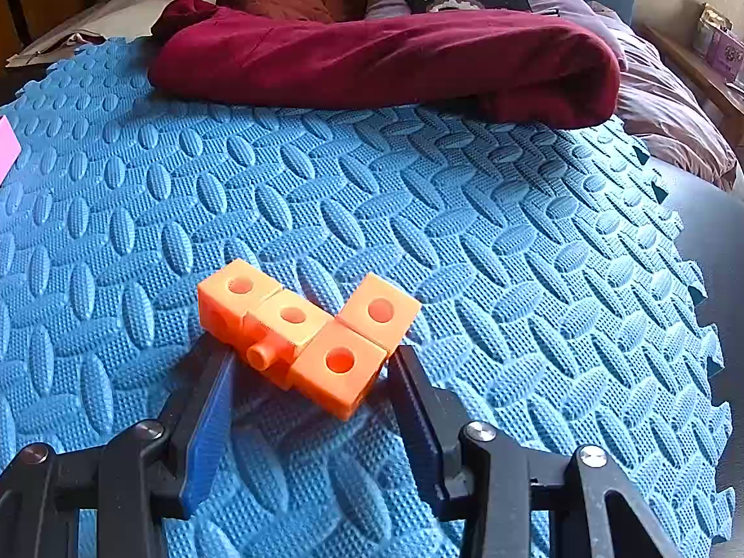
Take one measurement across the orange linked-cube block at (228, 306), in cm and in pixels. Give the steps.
True size ≈ 2.6 cm
Edges: (212, 334), (252, 267)
Size in the image = √((252 - 212)² + (334 - 267)²) = 78 px
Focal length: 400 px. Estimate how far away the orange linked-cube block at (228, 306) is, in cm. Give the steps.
Distance from the camera = focal length · true size / size in the image = 400 · 2.6 / 78 = 13.3 cm
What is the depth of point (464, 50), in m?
0.190
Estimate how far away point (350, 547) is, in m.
0.089
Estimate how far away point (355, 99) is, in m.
0.224
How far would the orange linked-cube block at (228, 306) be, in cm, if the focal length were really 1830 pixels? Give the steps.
Distance from the camera = focal length · true size / size in the image = 1830 · 2.6 / 78 = 61.0 cm
